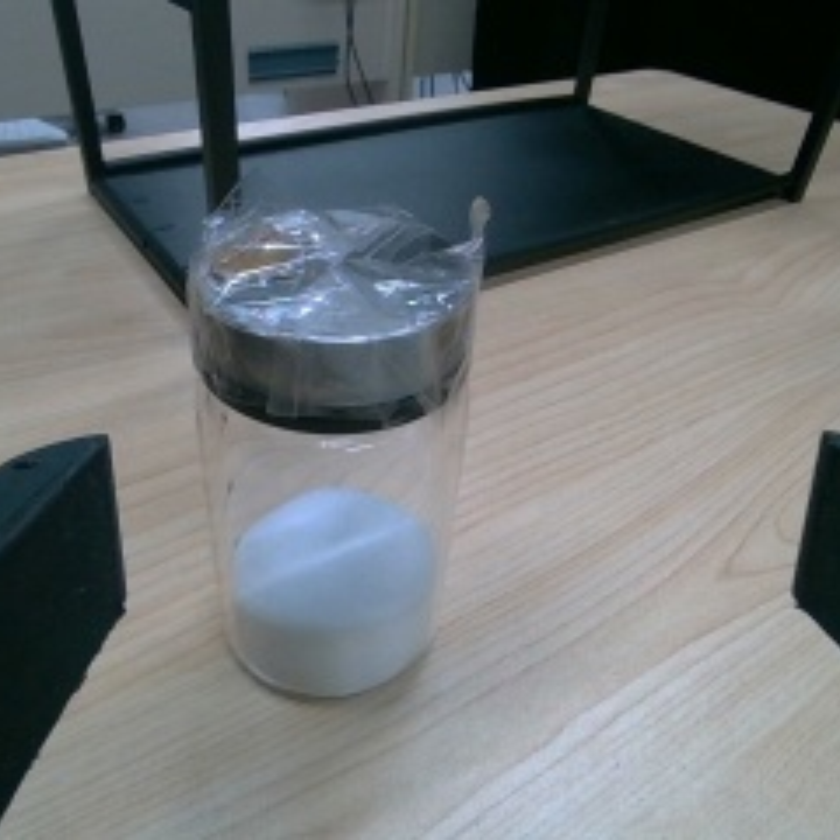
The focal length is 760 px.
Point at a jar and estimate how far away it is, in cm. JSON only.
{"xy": [330, 292], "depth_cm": 14.0}
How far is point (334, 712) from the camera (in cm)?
19.5
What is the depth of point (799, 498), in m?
0.268
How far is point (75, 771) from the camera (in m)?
0.179
